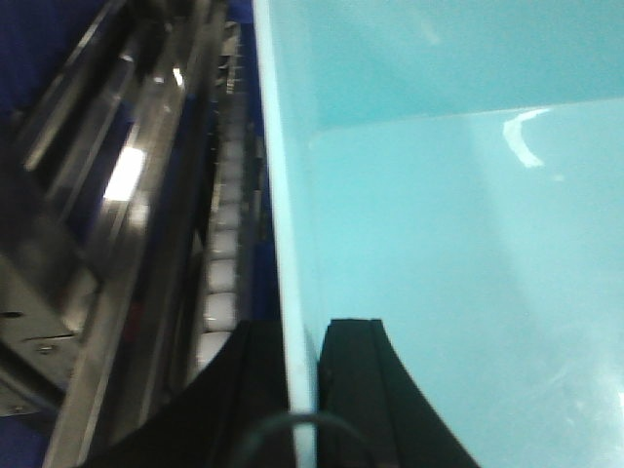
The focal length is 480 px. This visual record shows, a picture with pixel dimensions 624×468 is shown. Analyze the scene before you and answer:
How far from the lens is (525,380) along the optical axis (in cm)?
19.2

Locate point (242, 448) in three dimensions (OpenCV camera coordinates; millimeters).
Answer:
(-8, 35, 70)

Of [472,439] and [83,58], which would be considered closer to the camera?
[472,439]

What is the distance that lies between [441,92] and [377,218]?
0.212 ft

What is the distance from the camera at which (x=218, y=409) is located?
76mm

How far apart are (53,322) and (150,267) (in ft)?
0.301

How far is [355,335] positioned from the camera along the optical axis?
100 millimetres

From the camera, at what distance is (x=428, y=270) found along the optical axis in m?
0.204

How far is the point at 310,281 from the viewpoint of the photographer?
0.122 metres

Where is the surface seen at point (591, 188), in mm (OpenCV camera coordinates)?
(130, -10, 213)

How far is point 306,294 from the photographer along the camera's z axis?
109 millimetres

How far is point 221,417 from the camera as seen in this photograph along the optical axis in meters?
0.074

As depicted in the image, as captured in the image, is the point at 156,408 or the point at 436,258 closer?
the point at 436,258

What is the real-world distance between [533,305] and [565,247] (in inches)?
1.17

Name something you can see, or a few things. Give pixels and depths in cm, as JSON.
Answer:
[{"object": "blue bin", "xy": [439, 245], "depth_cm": 20.6}]

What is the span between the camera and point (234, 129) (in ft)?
1.947

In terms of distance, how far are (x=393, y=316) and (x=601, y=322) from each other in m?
0.083

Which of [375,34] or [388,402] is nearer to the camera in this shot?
[388,402]
